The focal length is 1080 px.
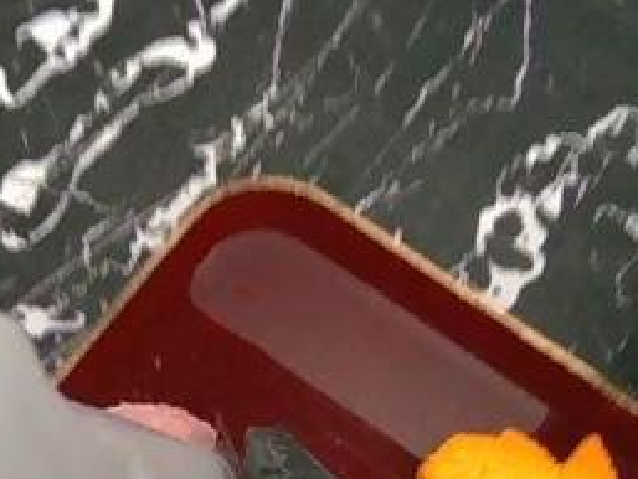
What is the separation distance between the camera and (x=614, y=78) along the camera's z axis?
1.292 feet

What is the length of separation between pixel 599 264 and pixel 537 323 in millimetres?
30

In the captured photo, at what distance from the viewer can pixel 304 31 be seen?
0.39 m

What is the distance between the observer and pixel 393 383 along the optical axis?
335 mm

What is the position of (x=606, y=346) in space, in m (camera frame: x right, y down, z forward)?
(0.087, 0.034, 0.352)

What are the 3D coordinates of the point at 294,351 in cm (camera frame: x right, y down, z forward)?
(-0.9, 3.5, 33.5)

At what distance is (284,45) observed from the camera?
38.6 centimetres

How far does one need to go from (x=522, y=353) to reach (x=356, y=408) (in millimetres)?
52

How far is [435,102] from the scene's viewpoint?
0.38 metres

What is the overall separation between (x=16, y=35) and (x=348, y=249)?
141 mm

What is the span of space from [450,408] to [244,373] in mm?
63

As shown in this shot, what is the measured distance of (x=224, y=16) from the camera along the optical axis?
15.27 inches

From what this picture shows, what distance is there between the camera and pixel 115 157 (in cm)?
36.0

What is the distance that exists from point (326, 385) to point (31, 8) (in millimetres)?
172

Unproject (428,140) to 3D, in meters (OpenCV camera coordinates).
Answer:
(0.035, -0.033, 0.376)

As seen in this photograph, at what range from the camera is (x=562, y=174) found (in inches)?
14.81

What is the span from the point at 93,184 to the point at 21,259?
35 mm

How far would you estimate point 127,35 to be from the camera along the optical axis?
38.0 centimetres
